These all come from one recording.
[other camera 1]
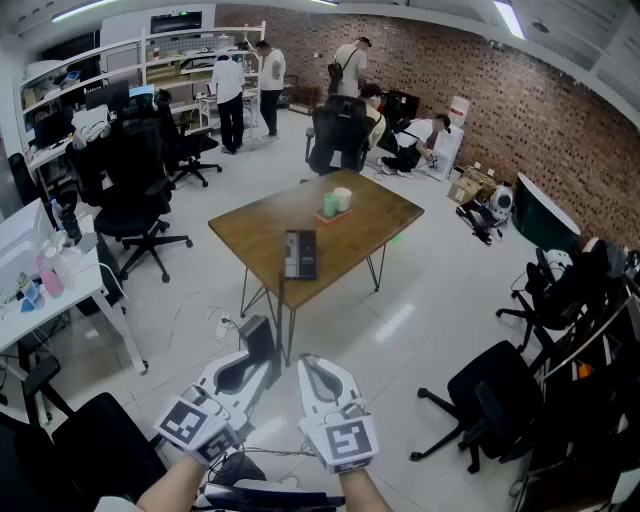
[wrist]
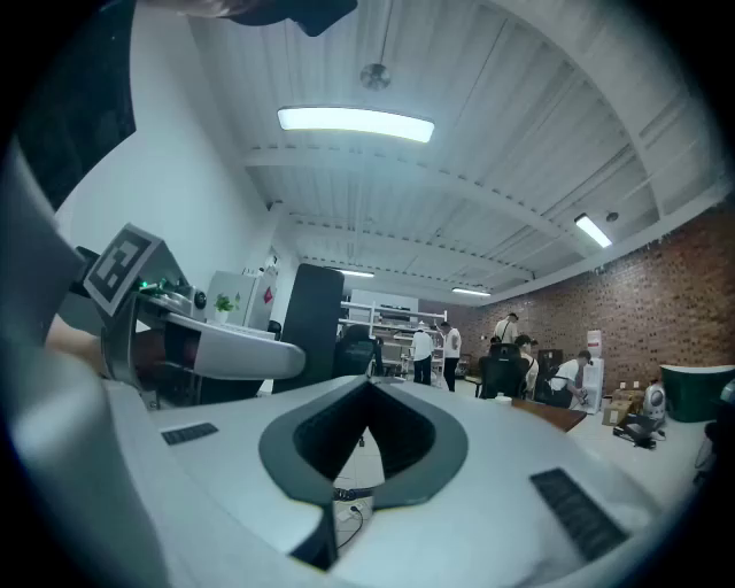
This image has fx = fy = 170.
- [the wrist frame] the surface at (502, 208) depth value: 1.63 metres.
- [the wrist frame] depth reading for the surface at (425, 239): 2.82 metres.
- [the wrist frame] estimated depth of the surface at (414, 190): 1.88 metres.
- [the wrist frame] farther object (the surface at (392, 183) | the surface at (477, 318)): The surface at (477, 318).
